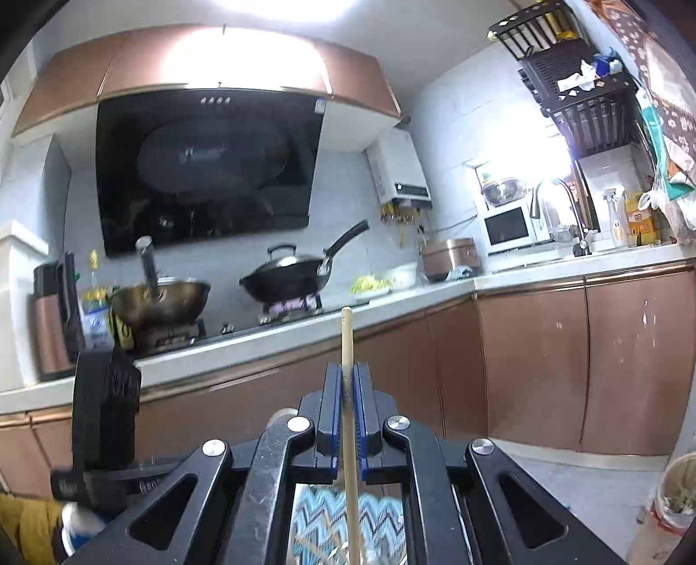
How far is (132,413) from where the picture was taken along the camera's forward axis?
143 millimetres

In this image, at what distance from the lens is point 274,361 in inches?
21.51

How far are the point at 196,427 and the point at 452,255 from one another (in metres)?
1.347

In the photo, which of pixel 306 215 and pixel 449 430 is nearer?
pixel 449 430

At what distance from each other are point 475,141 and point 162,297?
1.734m

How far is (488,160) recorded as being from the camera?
1.344 metres

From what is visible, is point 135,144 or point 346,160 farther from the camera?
point 346,160

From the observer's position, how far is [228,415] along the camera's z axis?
0.469 m

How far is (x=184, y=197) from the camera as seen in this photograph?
2.534 feet

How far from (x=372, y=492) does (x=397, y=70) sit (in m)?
2.147

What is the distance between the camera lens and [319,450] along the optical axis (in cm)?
6.9

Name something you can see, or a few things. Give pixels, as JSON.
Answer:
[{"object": "wooden chopstick", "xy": [347, 338]}]

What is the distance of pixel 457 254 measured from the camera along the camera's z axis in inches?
53.98

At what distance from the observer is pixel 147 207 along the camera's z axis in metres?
0.785

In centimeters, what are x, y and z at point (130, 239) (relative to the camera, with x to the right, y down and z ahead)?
(-82.3, -18.3, 78.9)

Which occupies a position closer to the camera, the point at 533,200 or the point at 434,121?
the point at 533,200

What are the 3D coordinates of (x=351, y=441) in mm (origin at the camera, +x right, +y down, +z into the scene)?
(2, 71, 108)

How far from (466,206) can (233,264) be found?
4.435 ft
